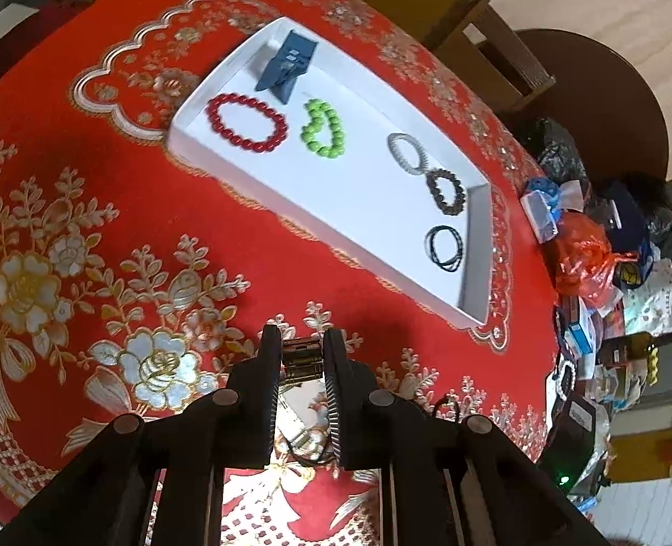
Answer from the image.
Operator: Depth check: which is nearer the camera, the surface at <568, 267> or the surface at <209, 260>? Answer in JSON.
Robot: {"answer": "surface at <209, 260>"}
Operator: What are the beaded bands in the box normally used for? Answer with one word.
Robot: Jewelry
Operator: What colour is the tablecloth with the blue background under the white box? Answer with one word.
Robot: Red
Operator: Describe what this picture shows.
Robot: A robot gripper hovers over a red tablecloth with a floral pattern, facing a shallow white box that holds several bracelets and a dark grey clip-like object, with assorted clutter off to the right.
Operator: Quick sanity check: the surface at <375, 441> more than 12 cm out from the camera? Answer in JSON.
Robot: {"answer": false}
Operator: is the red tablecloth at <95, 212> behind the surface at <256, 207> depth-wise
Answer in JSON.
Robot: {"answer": false}
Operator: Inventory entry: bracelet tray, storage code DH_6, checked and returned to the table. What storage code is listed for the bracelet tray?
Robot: DH_6
